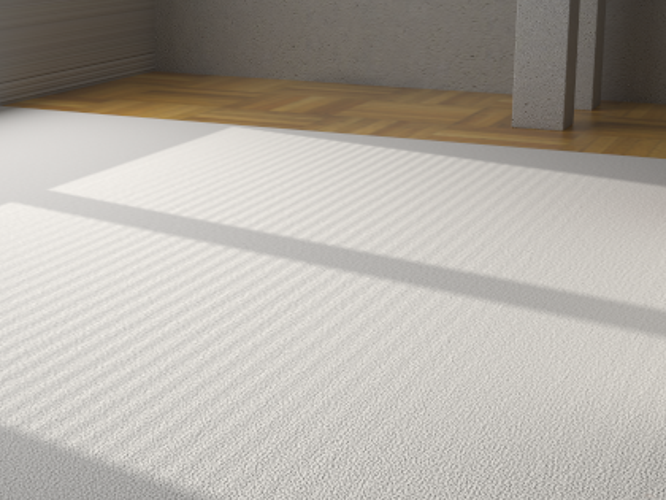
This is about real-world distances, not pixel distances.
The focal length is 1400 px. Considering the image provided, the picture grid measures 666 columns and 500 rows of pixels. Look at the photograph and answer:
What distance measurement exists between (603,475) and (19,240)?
183cm

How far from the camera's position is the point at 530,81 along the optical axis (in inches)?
212

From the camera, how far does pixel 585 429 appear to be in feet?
7.74

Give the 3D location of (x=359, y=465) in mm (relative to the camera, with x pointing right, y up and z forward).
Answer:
(39, -330, 2180)

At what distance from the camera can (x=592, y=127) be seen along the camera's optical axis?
5.48 metres

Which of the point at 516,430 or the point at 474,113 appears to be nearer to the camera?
the point at 516,430

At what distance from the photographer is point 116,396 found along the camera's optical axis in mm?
2442

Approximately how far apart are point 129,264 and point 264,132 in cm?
198

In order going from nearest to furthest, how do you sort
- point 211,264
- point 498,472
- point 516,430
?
point 498,472 < point 516,430 < point 211,264

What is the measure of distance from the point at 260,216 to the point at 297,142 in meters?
1.23

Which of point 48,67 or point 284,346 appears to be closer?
point 284,346

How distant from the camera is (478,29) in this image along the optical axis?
6380 millimetres

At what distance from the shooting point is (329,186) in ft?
14.0

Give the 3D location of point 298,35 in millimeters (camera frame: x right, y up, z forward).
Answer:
(-164, 1029, 6689)

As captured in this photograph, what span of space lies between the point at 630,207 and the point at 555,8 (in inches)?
57.3

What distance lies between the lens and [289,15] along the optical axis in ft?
21.9

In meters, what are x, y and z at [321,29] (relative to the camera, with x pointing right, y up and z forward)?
(-0.06, 1.05, 6.64)

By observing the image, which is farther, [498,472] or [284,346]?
[284,346]

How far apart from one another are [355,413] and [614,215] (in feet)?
5.82

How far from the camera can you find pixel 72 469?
213 cm

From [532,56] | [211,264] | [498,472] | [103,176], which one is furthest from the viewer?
[532,56]

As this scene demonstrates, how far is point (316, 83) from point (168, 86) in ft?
2.34

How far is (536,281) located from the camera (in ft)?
10.7
